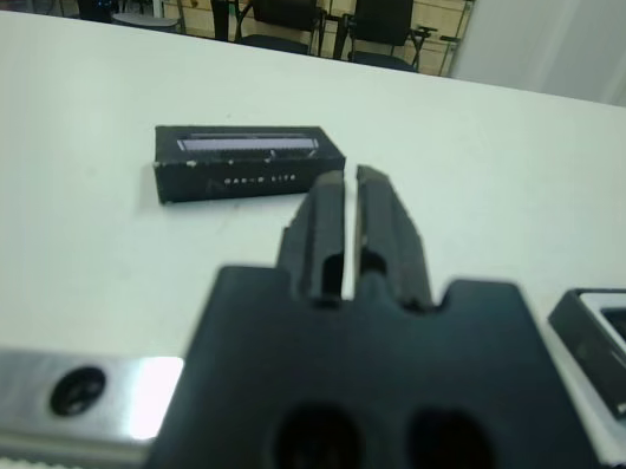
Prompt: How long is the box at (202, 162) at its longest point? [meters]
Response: Around 0.109 meters long.

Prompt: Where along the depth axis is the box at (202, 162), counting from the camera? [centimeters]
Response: Somewhere near 19.1 centimeters.

